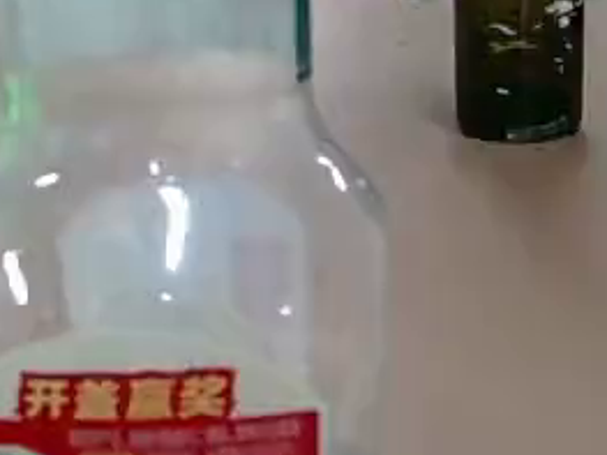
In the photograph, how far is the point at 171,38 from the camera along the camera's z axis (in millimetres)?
100

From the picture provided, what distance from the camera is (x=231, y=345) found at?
0.321 feet

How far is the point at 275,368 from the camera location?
99 millimetres

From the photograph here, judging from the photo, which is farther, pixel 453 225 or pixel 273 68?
pixel 453 225

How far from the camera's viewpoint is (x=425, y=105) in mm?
723

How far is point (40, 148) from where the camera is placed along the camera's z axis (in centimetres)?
10.1

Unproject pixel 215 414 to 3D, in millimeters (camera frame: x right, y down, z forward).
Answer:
(-10, 20, 98)

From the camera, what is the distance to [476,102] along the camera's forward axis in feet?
2.028

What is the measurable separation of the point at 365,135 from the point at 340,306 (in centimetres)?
54.8

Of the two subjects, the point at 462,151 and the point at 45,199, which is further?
the point at 462,151

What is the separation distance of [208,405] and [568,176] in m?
0.470

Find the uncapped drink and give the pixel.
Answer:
(153, 209)

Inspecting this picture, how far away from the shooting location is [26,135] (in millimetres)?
102

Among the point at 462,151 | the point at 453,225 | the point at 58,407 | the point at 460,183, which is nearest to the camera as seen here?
the point at 58,407

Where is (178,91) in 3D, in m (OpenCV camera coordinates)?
(-0.014, -0.016, 0.101)

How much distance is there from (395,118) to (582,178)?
0.191 m

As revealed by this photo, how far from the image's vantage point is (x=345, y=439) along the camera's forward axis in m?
0.106

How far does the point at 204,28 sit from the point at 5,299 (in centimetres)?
3.8
